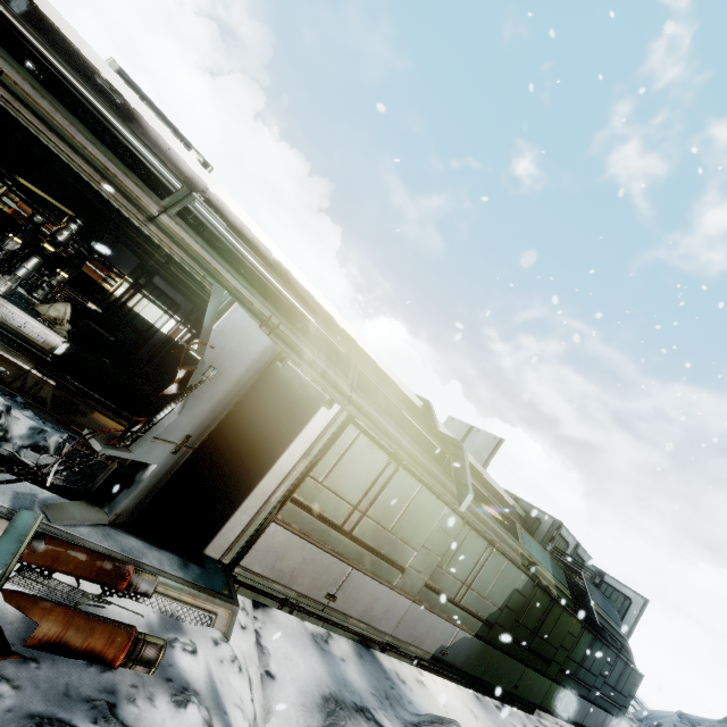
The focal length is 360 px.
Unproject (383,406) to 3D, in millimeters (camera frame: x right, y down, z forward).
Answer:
(622, 1332, 11367)

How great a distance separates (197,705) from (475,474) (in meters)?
9.45

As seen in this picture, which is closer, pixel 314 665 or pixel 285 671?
pixel 285 671

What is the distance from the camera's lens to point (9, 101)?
3.40m

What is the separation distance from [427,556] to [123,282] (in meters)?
10.9

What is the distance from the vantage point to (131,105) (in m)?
6.00

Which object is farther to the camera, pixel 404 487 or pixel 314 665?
pixel 404 487

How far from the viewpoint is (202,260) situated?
456 centimetres

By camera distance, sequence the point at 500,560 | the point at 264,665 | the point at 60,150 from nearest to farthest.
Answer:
the point at 60,150
the point at 264,665
the point at 500,560

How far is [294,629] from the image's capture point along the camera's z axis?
534 centimetres

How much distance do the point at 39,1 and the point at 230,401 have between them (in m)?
6.54

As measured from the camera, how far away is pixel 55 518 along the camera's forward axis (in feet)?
11.2

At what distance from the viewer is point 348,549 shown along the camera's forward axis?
5875mm

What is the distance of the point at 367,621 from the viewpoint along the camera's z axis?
6.37 metres

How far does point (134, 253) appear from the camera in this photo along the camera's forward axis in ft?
35.1

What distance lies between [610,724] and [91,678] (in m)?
18.7

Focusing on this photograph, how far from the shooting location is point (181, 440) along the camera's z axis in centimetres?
418

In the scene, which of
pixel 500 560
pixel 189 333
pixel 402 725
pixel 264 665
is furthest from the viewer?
pixel 189 333

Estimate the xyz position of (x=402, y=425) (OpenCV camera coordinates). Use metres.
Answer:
(1.09, 1.72, 10.08)

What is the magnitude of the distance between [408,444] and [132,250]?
9387mm

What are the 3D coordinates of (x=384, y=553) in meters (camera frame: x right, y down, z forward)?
(0.36, 3.29, 6.28)

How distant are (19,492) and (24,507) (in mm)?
218

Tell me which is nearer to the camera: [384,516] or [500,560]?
[384,516]
